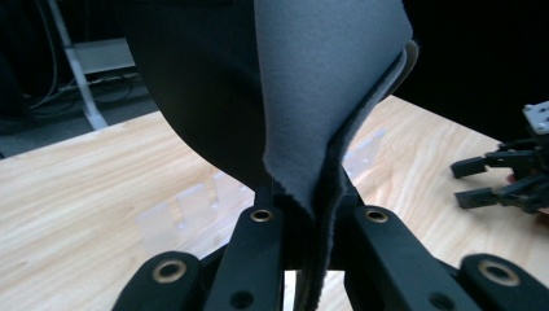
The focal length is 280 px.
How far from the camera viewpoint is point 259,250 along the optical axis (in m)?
0.063

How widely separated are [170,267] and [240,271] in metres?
0.016

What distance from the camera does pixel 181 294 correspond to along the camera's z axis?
52 millimetres

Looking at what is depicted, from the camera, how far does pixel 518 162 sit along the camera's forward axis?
39.9 cm

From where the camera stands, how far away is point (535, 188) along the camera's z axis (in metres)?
0.369

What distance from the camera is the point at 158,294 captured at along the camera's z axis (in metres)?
0.051

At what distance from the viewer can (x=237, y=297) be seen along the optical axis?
2.01 inches

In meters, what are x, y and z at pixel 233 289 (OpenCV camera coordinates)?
(-0.008, 0.025, 0.051)

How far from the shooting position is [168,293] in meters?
0.052

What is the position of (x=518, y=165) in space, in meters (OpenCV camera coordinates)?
(0.350, 0.014, 0.401)

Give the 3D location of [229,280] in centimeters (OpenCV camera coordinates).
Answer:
(-0.9, 2.4, 5.4)

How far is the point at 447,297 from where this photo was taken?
0.049 meters

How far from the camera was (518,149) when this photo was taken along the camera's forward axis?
0.410 metres
